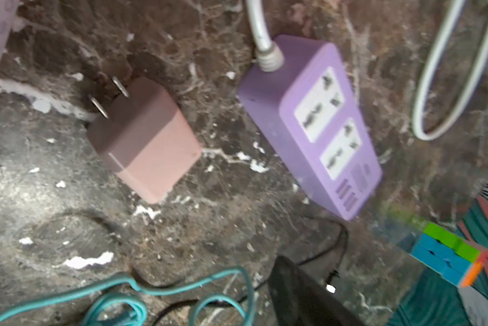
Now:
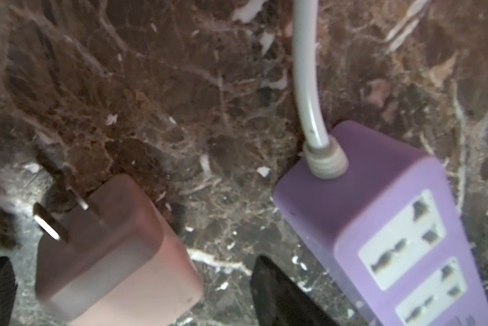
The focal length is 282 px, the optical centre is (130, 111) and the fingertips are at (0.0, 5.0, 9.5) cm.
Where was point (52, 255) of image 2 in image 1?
[104, 129]
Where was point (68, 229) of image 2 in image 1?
[112, 112]
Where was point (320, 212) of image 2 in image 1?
[269, 90]
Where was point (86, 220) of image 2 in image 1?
[124, 104]
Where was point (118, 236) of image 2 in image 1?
[150, 106]
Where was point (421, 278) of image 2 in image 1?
[333, 133]
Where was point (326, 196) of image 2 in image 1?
[272, 79]
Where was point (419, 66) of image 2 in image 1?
out of view
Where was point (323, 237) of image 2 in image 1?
[272, 103]
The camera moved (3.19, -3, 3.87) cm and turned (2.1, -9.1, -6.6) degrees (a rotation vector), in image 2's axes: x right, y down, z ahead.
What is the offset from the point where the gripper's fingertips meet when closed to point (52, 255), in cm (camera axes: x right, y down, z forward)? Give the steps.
Same point in image 1: (104, 129)
Lens distortion: small
With the camera's turn undone = (104, 129) rotated by (-2.1, 9.1, 6.6) degrees = (146, 139)
Shift in y = 139 - 255 = -116 px
Pixels from centre = 139 - 111 = 28 px
Depth = (focal length · move down - pixels from centre · move ahead) / shift = (282 · (-3) - 28 · 3.87) / (-116) = (-846 - 108.36) / (-116) = -954.36 / (-116) = 8.2 cm
Right of the camera ≈ -2.3 cm
Down from the camera ≈ 3.9 cm
Offset = (right, down, depth) - fingertips = (-2.3, 3.9, 8.2) - (0.0, 5.0, 9.5) = (-2.3, -1.1, -1.3) cm
Between the fingers? maybe
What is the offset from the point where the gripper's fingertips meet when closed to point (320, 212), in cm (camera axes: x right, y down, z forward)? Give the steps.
Same point in image 1: (269, 90)
Lens distortion: small, but non-square pixels can throw off triangulation
Depth by eye ≈ 10.5 cm
Right of the camera ≈ 7.1 cm
Down from the camera ≈ 3.5 cm
Offset = (right, down, depth) - fingertips = (7.1, 3.5, 10.5) - (0.0, 5.0, 9.5) = (7.1, -1.5, 1.0) cm
Between the fingers? no
